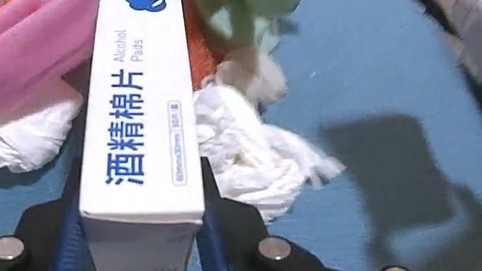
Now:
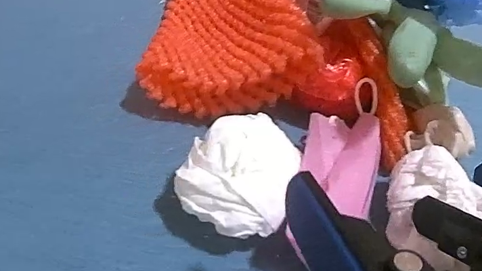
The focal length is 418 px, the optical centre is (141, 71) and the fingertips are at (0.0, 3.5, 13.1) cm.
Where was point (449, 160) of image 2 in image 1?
[232, 99]
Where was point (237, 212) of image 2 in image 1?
out of view
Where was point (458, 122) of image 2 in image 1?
[260, 64]
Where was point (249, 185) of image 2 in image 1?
[8, 123]
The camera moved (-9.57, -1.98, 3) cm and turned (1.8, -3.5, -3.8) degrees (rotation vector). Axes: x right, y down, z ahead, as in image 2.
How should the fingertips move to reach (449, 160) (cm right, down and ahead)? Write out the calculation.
Same point in image 1: (232, 99)
Lens distortion: too large to triangulate
Estimated depth ≈ 15.4 cm
Right of the camera ≈ 14.5 cm
Down from the camera ≈ 4.2 cm
Offset = (right, down, depth) - fingertips = (14.5, 4.2, 15.4) - (0.0, 3.5, 13.1) = (14.5, 0.7, 2.3) cm
Would the fingertips close on that exact spot? no
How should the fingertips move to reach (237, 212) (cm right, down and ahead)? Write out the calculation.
Same point in image 1: out of view, so can't triangulate
Estimated depth ≈ 15.5 cm
Right of the camera ≈ 3.8 cm
Down from the camera ≈ 5.6 cm
Offset = (right, down, depth) - fingertips = (3.8, 5.6, 15.5) - (0.0, 3.5, 13.1) = (3.8, 2.1, 2.4) cm
Would the fingertips close on that exact spot? no
